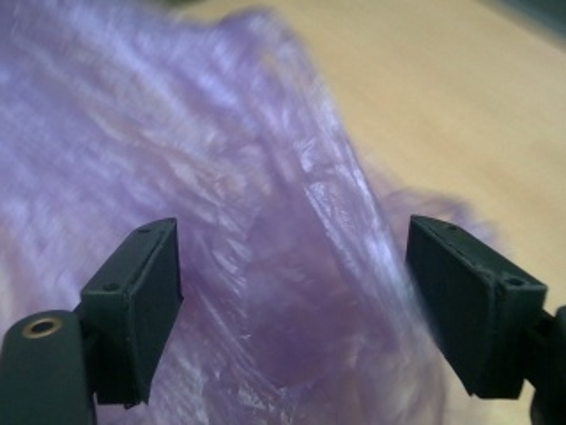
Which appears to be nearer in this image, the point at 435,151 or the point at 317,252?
the point at 317,252

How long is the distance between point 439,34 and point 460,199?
0.18 metres

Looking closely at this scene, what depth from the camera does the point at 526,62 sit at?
1.093 ft

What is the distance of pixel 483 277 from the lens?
0.07m

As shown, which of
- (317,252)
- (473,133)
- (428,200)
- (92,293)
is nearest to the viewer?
(92,293)

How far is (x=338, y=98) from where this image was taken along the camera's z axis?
0.22 meters

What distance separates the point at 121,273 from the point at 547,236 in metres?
0.21

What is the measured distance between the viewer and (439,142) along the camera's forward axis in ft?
0.74

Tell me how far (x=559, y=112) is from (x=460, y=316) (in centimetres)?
28.8

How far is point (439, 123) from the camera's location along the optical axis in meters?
0.24

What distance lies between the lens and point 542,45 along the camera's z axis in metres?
0.37

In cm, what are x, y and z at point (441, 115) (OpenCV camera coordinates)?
(9.8, -6.0, 24.4)

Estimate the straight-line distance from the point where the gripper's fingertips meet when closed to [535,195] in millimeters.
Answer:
180

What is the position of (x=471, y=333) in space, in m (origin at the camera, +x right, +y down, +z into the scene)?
(0.037, 0.024, 0.078)

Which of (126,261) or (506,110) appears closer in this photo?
(126,261)

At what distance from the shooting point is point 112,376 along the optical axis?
6.7 cm

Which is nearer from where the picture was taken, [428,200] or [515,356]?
[515,356]

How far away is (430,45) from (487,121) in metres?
0.08

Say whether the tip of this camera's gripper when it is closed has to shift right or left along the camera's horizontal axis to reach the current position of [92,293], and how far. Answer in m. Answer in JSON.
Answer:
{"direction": "left", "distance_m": 0.035}

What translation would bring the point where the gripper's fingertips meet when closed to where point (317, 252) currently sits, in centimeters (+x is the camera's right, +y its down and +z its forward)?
(1.1, 0.9, 3.7)

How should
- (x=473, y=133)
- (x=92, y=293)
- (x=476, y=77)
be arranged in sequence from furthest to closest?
(x=476, y=77) > (x=473, y=133) > (x=92, y=293)

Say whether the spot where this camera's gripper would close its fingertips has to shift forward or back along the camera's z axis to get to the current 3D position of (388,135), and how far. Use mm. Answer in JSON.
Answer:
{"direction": "forward", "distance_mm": 104}

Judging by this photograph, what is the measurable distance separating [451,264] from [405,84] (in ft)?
0.65

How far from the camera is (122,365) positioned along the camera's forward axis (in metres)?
0.07

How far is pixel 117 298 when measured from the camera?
0.07 metres

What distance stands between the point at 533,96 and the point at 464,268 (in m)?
0.28

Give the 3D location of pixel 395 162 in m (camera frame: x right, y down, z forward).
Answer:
(0.058, -0.026, 0.205)
